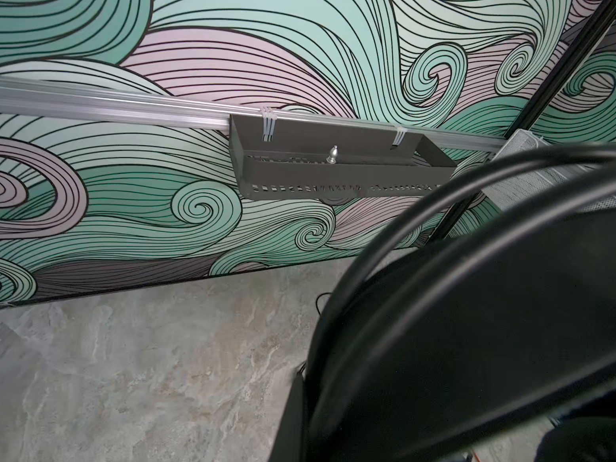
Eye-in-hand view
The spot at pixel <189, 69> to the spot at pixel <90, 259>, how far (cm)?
41 cm

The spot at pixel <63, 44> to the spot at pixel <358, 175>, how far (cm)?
41 cm

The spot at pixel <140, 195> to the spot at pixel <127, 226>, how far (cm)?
8 cm

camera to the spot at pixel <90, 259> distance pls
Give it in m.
0.55 m

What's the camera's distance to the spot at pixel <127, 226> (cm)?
53 cm

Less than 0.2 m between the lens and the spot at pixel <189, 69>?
No

